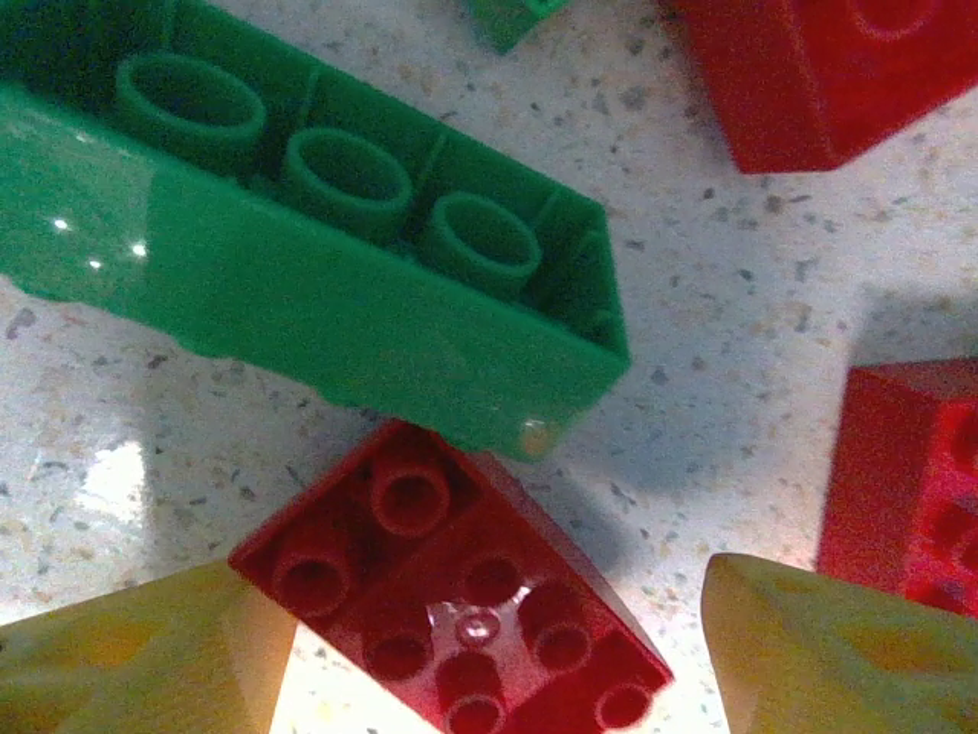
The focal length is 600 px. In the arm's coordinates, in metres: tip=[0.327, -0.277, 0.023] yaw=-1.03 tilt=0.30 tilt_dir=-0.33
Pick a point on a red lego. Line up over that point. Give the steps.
Red lego: at (459, 589)
Spot straight below the gripper: (496, 584)
Gap right in the picture ~ -0.008 m
Gap up in the picture ~ 0.007 m
Picture right, in the arm's axes = (cos(yaw), sin(yaw)) = (cos(-1.03), sin(-1.03)) = (0.515, -0.857)
Picture up, in the arm's axes = (-sin(yaw), cos(yaw)) = (0.857, 0.515)
Move = gap right * picture right + gap up * picture up = -0.008 * (0.515, -0.857) + 0.007 * (0.857, 0.515) = (0.002, 0.010) m
New position = tip + move = (0.327, -0.277) + (0.002, 0.010) = (0.329, -0.267) m
Length of the move = sqrt(0.002**2 + 0.010**2) = 0.010 m
Lined up before moving (within 0.02 m)? 0.010 < 0.02, so yes
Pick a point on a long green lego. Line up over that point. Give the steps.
Long green lego: at (321, 260)
Spot straight below the gripper: (496, 584)
Gap right in the picture ~ -0.022 m
Gap up in the picture ~ 0.053 m
Picture right, in the arm's axes = (cos(yaw), sin(yaw)) = (cos(-1.03), sin(-1.03)) = (0.515, -0.857)
Picture up, in the arm's axes = (-sin(yaw), cos(yaw)) = (0.857, 0.515)
Move = gap right * picture right + gap up * picture up = -0.022 * (0.515, -0.857) + 0.053 * (0.857, 0.515) = (0.034, 0.046) m
New position = tip + move = (0.327, -0.277) + (0.034, 0.046) = (0.361, -0.231) m
Length of the move = sqrt(0.034**2 + 0.046**2) = 0.057 m
Lined up before moving (within 0.02 m)? 0.057 >= 0.02, so no
